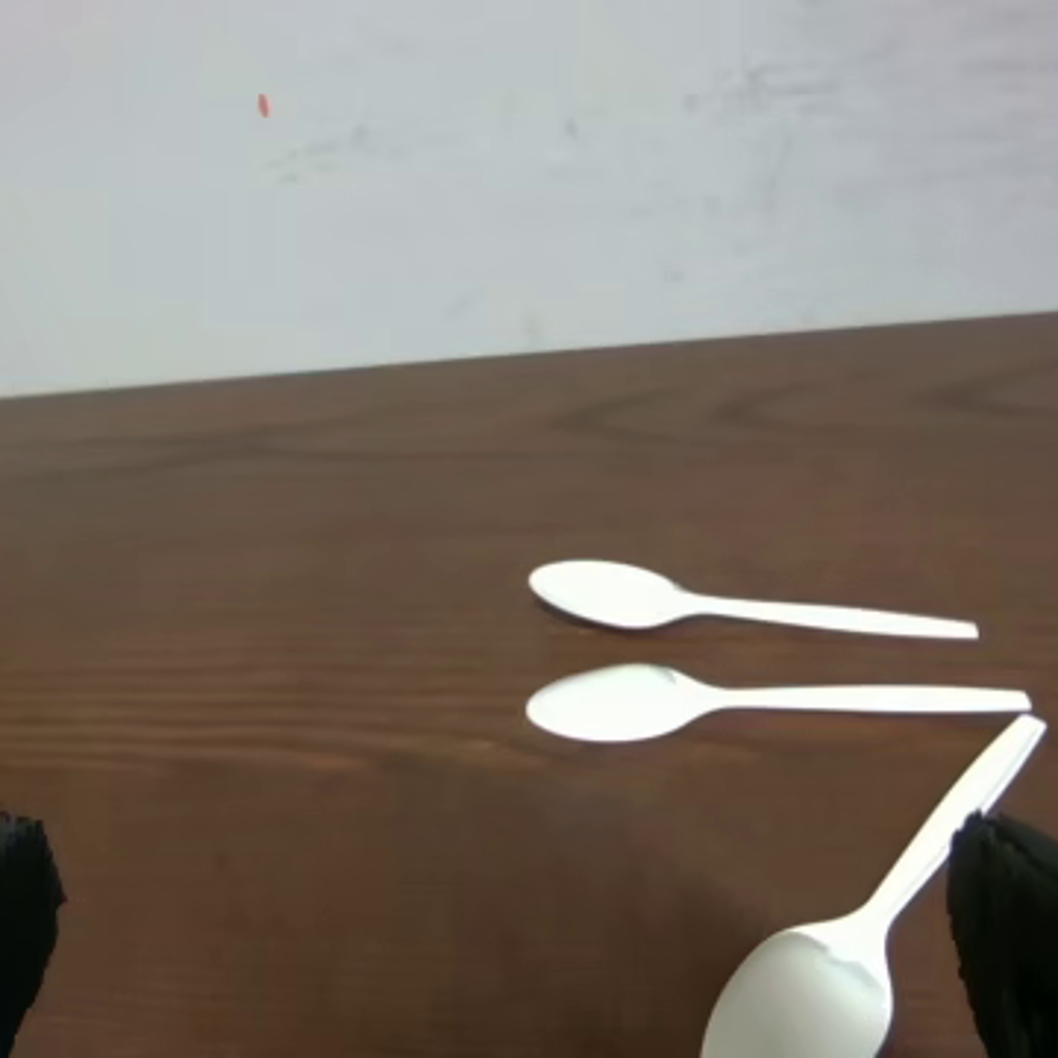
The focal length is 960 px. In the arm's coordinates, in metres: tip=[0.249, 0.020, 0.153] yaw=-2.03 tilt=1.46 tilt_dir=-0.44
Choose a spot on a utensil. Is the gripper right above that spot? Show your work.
Utensil: pixel (800, 1009)
Where the gripper would land: below the image
Offset right in the image ≈ 0.061 m
Offset up in the image ≈ 0.076 m
Image right, in the arm's axes = (cos(yaw), sin(yaw)) = (cos(-2.03), sin(-2.03)) = (-0.443, -0.896)
Image up, in the arm's axes = (-sin(yaw), cos(yaw)) = (0.896, -0.443)
Move = offset right × image right + offset up × image up = 0.061 × (-0.443, -0.896) + 0.076 × (0.896, -0.443) = (0.041, -0.088) m
Target = tip + move = (0.249, 0.020) + (0.041, -0.088) = (0.290, -0.068) m
Distance to move = √(0.041² + (-0.088)²) = 0.097 m
Lined up (within 0.02 m)? 0.097 ≥ 0.02, so no
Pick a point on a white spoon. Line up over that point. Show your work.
White spoon: pixel (624, 703)
Where the gripper would land: below the image
Offset right in the image ≈ 0.028 m
Offset up in the image ≈ 0.194 m
Image right, in the arm's axes = (cos(yaw), sin(yaw)) = (cos(-2.03), sin(-2.03)) = (-0.443, -0.896)
Image up, in the arm's axes = (-sin(yaw), cos(yaw)) = (0.896, -0.443)
Move = offset right × image right + offset up × image up = 0.028 × (-0.443, -0.896) + 0.194 × (0.896, -0.443) = (0.161, -0.111) m
Target = tip + move = (0.249, 0.020) + (0.161, -0.111) = (0.410, -0.091) m
Distance to move = √(0.161² + (-0.111)²) = 0.196 m
Already lined up (within 0.02 m)? 0.196 ≥ 0.02, so no
